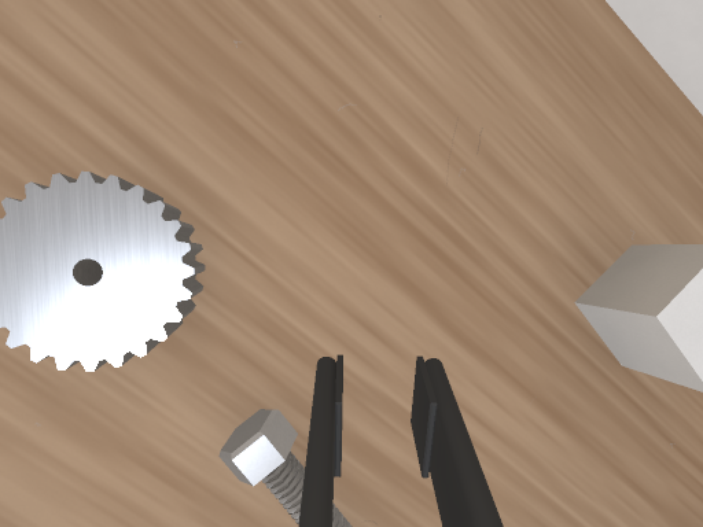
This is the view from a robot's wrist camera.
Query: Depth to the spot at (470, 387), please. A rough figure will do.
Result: Close to 15 cm.
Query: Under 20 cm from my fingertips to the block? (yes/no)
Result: Yes
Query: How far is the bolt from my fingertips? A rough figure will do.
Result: Roughly 4 cm.
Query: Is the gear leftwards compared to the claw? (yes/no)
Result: Yes
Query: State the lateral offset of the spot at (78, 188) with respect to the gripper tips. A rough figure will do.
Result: Estimate: 7 cm left.
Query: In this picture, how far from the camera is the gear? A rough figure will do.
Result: Around 10 cm.
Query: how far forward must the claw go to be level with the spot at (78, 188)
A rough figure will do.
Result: Approx. 1 cm.
